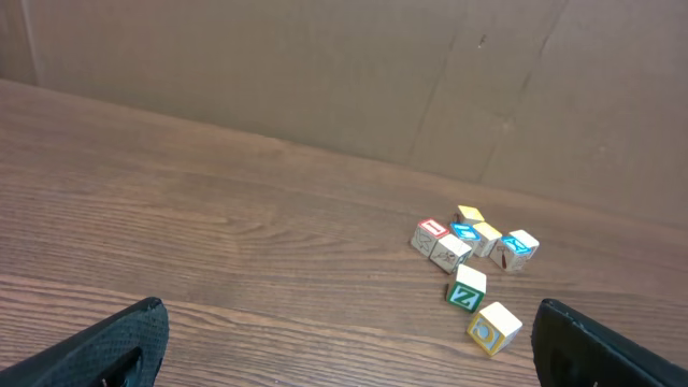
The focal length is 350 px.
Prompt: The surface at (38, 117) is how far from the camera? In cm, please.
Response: I'd estimate 47.0 centimeters.

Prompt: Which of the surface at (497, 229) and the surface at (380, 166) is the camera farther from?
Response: The surface at (380, 166) is deeper.

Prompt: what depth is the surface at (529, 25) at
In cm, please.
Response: 53.0 centimeters from the camera.

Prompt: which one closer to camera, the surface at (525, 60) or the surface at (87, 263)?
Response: It looks like the surface at (87, 263) is nearer.

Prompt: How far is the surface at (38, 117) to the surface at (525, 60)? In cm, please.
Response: ~72.0 centimeters

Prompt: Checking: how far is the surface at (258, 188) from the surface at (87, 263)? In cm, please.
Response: 20.5 centimeters

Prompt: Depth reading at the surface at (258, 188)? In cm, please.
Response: Close to 45.4 centimeters.

